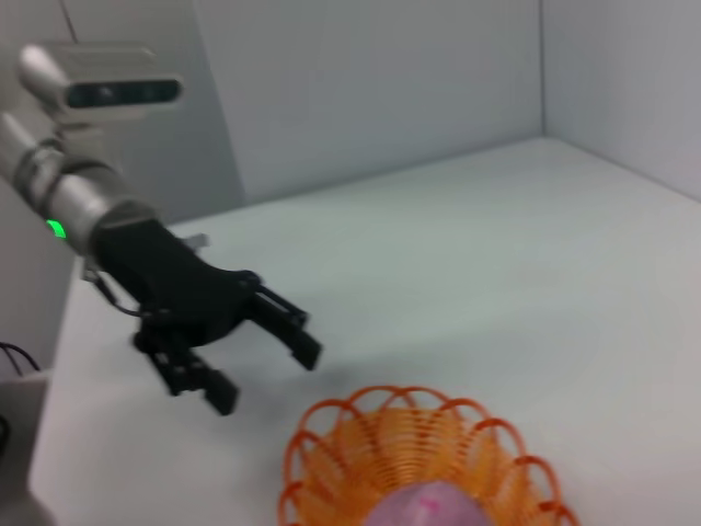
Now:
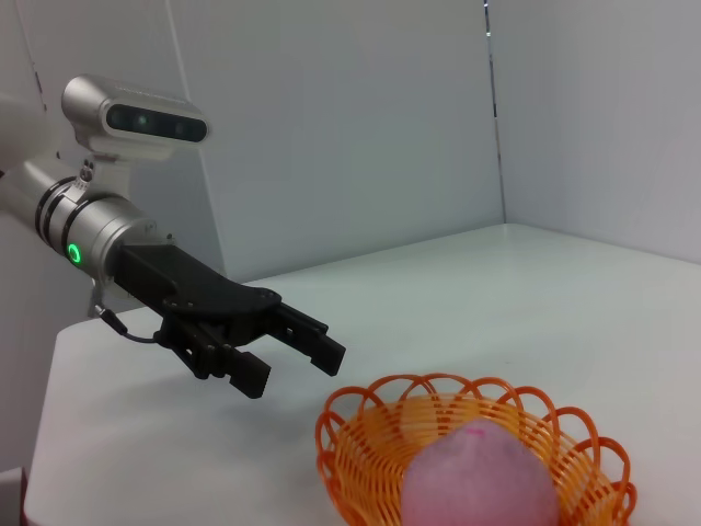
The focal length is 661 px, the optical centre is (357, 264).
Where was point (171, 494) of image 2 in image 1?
[160, 483]
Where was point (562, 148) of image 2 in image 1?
[609, 63]
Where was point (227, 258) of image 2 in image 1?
[244, 173]
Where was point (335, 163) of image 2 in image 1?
[358, 75]
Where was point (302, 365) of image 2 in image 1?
hidden
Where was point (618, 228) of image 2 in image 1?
[659, 163]
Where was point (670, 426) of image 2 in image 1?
[657, 452]
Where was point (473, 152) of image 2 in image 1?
[513, 57]
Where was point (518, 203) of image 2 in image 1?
[558, 116]
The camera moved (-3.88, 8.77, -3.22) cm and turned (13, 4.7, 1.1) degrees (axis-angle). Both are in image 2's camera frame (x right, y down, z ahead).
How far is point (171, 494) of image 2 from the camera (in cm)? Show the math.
In image 1: (160, 483)
Lens distortion: small
Corrected for the turn = (160, 483) rotated by (-13, -4.7, -1.1) degrees = (79, 682)
Disparity in y = 682 - 494 = 188 px
Pixels from centre = 682 - 264 = 418 px
Depth = (focal length × move down - pixels from centre × move ahead) / disparity = (661 × 8.77 - 418 × (-3.22)) / 188 = (5796.97 - (-1345.96)) / 188 = 7142.93 / 188 = 38.0 cm
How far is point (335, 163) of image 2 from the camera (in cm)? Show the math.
In image 1: (358, 75)
Lens distortion: small
Corrected for the turn = (358, 75) rotated by (-13, -4.7, -1.1) degrees = (302, 230)
Disparity in y = 230 - 163 = 67 px
Pixels from centre = 230 - 264 = -34 px
Depth = (focal length × move down - pixels from centre × move ahead) / disparity = (661 × 8.77 - (-34) × (-3.22)) / 67 = (5796.97 - 109.48) / 67 = 5687.49 / 67 = 84.9 cm
